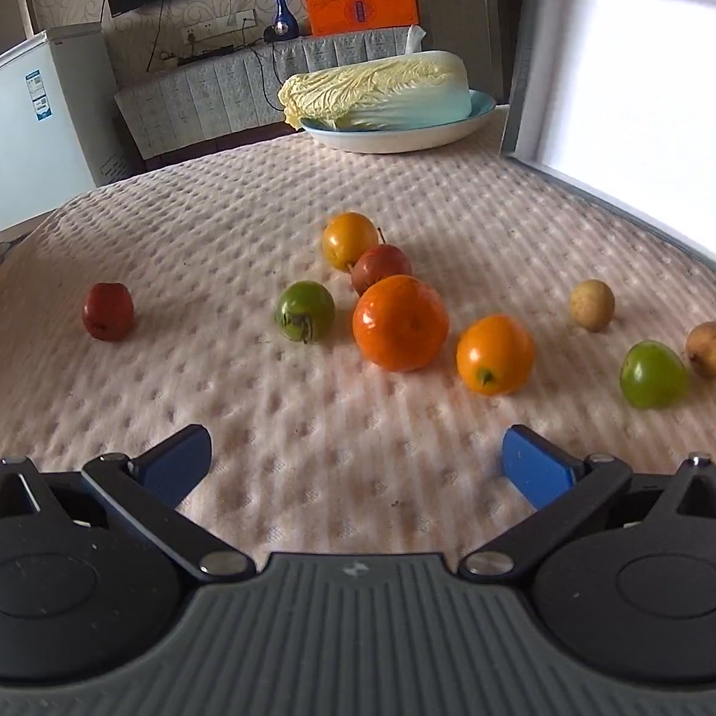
### Using screen coordinates where y increases downward, is the dy needed to move a cursor from the cabbage to the small orange at (400, 320) positive or negative?
positive

### The arm nudges the cabbage directly toward the red fruit at (109, 309). In which image direction does the cabbage move, left or right?
left

### Suppose a coordinate system puts the red fruit at (109, 309) at a lower x than the cabbage. Toward which image side, right or left, does x increase?
right

### A horizontal line sweeps up the photo from the bottom edge. Which of the small orange at (400, 320) or the cabbage does it touch first?
the small orange

